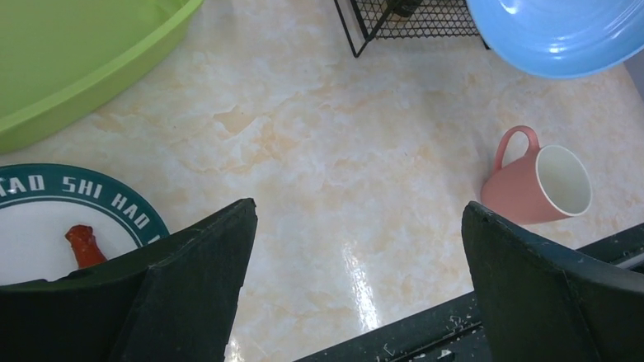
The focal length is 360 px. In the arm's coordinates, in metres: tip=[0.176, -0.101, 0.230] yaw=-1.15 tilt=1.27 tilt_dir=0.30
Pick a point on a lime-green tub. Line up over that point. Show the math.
Lime-green tub: at (96, 19)
Spot straight below the gripper: (270, 264)
Offset right in the image ~ -0.194 m
Offset up in the image ~ 0.226 m
Image right, in the arm's axes = (cos(yaw), sin(yaw)) = (cos(-1.15), sin(-1.15)) = (0.408, -0.913)
Image up, in the arm's axes = (-sin(yaw), cos(yaw)) = (0.913, 0.408)
Move = offset right * image right + offset up * image up = -0.194 * (0.408, -0.913) + 0.226 * (0.913, 0.408) = (0.127, 0.269) m
Goal = tip + move = (0.176, -0.101) + (0.127, 0.269) = (0.303, 0.168) m
Length of the move = sqrt(0.127**2 + 0.269**2) = 0.297 m
Lined up before moving (within 0.02 m)? 0.297 >= 0.02, so no
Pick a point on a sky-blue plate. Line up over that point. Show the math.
Sky-blue plate: at (566, 19)
Spot straight below the gripper: (270, 264)
Offset right in the image ~ 0.171 m
Offset up in the image ~ 0.161 m
Image right, in the arm's axes = (cos(yaw), sin(yaw)) = (cos(-1.15), sin(-1.15)) = (0.408, -0.913)
Image up, in the arm's axes = (-sin(yaw), cos(yaw)) = (0.913, 0.408)
Move = offset right * image right + offset up * image up = 0.171 * (0.408, -0.913) + 0.161 * (0.913, 0.408) = (0.217, -0.090) m
Goal = tip + move = (0.176, -0.101) + (0.217, -0.090) = (0.393, -0.191) m
Length of the move = sqrt(0.217**2 + (-0.090)**2) = 0.235 m
Lined up before moving (within 0.02 m)? 0.235 >= 0.02, so no
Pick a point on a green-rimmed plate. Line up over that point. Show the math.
Green-rimmed plate: at (57, 196)
Spot straight below the gripper: (270, 264)
Offset right in the image ~ -0.178 m
Offset up in the image ~ 0.043 m
Image right, in the arm's axes = (cos(yaw), sin(yaw)) = (cos(-1.15), sin(-1.15)) = (0.408, -0.913)
Image up, in the arm's axes = (-sin(yaw), cos(yaw)) = (0.913, 0.408)
Move = offset right * image right + offset up * image up = -0.178 * (0.408, -0.913) + 0.043 * (0.913, 0.408) = (-0.033, 0.180) m
Goal = tip + move = (0.176, -0.101) + (-0.033, 0.180) = (0.143, 0.079) m
Length of the move = sqrt((-0.033)**2 + 0.180**2) = 0.183 m
Lined up before moving (within 0.02 m)? 0.183 >= 0.02, so no
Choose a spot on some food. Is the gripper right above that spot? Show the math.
Food: at (78, 236)
Spot straight below the gripper: (270, 264)
Offset right in the image ~ -0.154 m
Offset up in the image ~ 0.012 m
Image right, in the arm's axes = (cos(yaw), sin(yaw)) = (cos(-1.15), sin(-1.15)) = (0.408, -0.913)
Image up, in the arm's axes = (-sin(yaw), cos(yaw)) = (0.913, 0.408)
Move = offset right * image right + offset up * image up = -0.154 * (0.408, -0.913) + 0.012 * (0.913, 0.408) = (-0.052, 0.145) m
Goal = tip + move = (0.176, -0.101) + (-0.052, 0.145) = (0.124, 0.044) m
Length of the move = sqrt((-0.052)**2 + 0.145**2) = 0.154 m
Lined up (within 0.02 m)? 0.154 >= 0.02, so no
